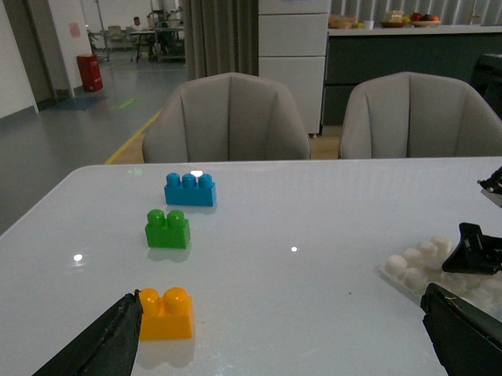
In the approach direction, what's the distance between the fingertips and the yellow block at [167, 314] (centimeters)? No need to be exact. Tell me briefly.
20 centimetres more.
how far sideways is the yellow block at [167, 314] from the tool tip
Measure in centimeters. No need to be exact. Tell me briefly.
It comes to 9 centimetres to the left.
